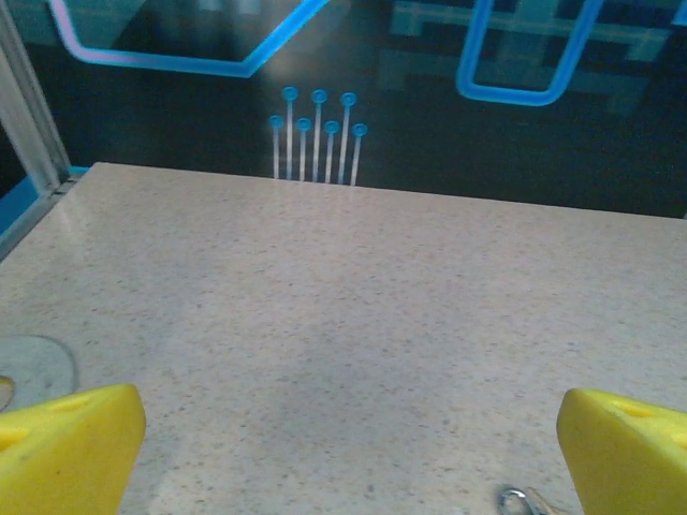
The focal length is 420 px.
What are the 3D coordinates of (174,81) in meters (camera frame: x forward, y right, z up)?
(0.519, -0.212, 0.220)

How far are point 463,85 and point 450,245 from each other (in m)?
0.196

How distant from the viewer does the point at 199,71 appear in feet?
1.677

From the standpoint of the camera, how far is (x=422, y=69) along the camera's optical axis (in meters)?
0.499

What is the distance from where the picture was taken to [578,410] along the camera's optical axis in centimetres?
8.6

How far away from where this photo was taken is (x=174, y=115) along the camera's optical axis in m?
0.550

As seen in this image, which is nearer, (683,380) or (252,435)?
(252,435)

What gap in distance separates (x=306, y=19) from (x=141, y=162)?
0.310 meters

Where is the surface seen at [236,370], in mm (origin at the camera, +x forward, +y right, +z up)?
(370, -95, -101)

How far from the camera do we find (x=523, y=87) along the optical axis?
0.508 metres

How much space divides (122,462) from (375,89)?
505 millimetres

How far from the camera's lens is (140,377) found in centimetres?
35.8

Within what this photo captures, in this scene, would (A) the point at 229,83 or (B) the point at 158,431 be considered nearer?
(B) the point at 158,431

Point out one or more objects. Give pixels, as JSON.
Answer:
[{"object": "key ring", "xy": [515, 499]}]

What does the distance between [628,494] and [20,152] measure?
0.694 m

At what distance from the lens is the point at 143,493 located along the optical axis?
0.960 ft

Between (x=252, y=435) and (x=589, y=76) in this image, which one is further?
(x=589, y=76)

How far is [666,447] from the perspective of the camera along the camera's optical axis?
6.5cm
